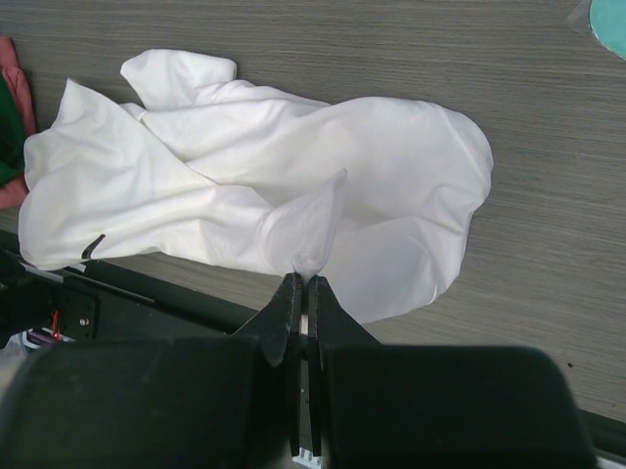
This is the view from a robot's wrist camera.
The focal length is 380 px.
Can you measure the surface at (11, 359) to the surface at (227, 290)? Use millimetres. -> They're about 414 mm apart.
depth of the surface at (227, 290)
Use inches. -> Depth: 17.6 in.
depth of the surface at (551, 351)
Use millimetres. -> Maybe 345 mm.
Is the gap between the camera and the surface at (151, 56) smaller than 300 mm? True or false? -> false
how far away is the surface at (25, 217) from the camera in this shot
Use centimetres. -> The depth is 44.5 cm.
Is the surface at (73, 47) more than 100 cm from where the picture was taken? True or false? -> false
